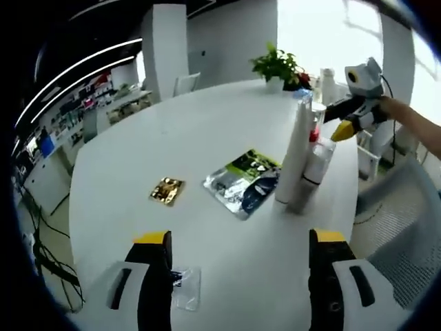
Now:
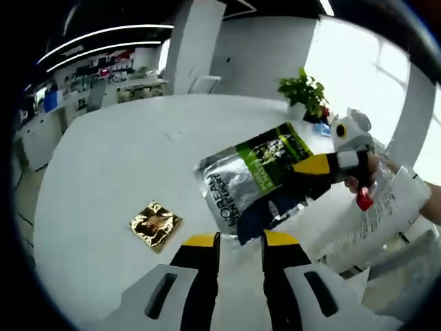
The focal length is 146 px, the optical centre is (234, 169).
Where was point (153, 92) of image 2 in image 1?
[141, 105]
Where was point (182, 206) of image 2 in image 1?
[183, 174]
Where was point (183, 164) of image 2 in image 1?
[180, 149]
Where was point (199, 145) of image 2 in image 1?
[190, 133]
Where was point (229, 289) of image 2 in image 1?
[221, 218]
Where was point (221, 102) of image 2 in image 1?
[204, 95]
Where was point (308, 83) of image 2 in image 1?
[278, 57]
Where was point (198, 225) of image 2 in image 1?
[196, 182]
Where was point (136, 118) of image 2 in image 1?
[135, 129]
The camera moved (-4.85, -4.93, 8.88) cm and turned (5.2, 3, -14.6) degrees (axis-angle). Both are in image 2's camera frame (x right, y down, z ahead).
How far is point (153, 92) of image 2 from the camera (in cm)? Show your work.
Same point in image 1: (141, 105)
Lens distortion: too large to triangulate
Estimated depth: about 258.0 cm
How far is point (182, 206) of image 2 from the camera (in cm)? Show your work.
Same point in image 1: (183, 174)
Lens distortion: too large to triangulate
Estimated depth: about 20.8 cm
